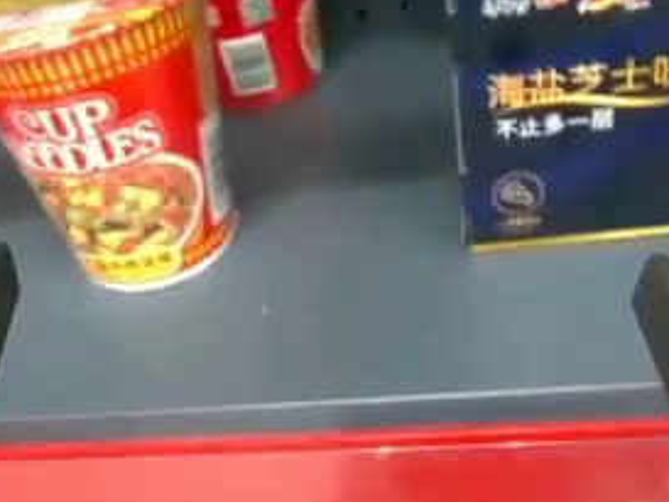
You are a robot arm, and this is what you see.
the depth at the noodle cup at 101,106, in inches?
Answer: About 10.1 in.
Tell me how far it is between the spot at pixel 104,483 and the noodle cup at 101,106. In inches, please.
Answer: About 4.9 in.
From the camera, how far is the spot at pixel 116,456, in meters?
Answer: About 0.253 m.
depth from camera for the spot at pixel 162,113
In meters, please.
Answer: About 0.269 m.
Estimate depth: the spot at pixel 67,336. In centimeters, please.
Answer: About 29.7 cm.
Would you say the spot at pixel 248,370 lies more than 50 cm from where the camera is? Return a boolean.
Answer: False
